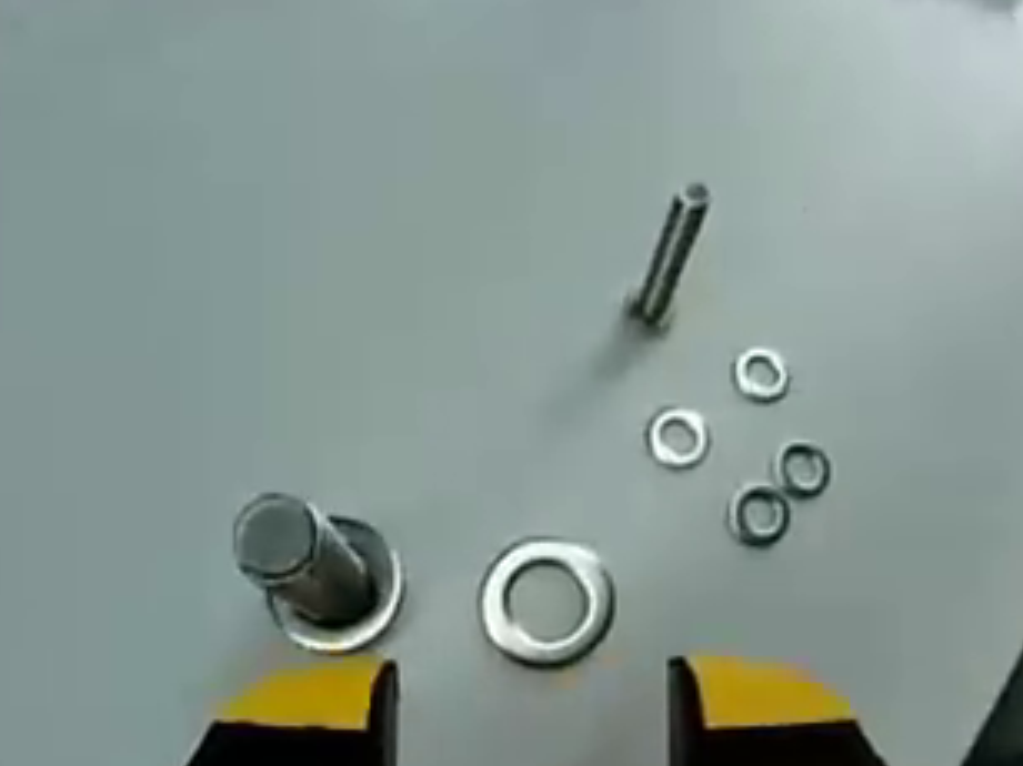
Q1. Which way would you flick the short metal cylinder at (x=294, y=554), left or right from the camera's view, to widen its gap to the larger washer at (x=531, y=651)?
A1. Left.

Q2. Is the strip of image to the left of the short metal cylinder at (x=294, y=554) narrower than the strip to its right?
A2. Yes.

